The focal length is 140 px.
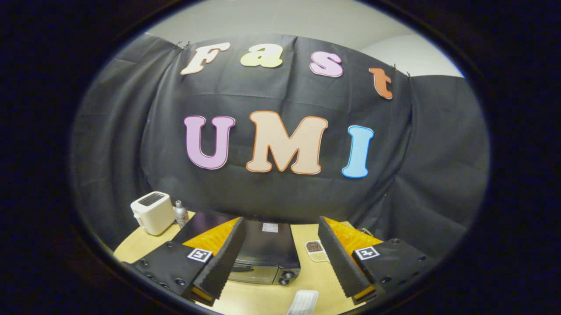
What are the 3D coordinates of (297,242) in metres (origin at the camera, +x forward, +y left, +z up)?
(0.572, -0.064, -0.424)

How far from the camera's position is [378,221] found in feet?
2.687

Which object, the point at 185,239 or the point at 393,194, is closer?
the point at 185,239

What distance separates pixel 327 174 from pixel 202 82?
0.883 metres

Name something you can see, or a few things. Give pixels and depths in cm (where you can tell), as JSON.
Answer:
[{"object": "white toaster", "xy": [152, 213]}, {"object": "dark toaster oven", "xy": [267, 251], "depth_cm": 29.9}, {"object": "small grey bottle", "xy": [180, 213], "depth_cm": 46.3}]

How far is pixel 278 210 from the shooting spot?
725 mm

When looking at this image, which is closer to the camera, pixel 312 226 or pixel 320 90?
pixel 320 90

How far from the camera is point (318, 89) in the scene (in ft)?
2.030

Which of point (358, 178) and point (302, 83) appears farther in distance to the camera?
point (358, 178)

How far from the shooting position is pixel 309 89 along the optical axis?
61.7 cm

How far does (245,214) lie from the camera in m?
0.727

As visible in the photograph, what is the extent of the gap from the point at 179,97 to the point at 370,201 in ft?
4.518

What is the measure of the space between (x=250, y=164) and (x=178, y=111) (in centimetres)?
55.2

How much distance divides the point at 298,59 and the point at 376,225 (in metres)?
1.365

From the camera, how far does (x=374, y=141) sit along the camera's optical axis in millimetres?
692

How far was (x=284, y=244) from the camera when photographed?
338mm

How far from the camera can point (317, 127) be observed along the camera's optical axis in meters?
0.646

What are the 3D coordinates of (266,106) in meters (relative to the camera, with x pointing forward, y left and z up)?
(0.616, 0.083, 0.305)
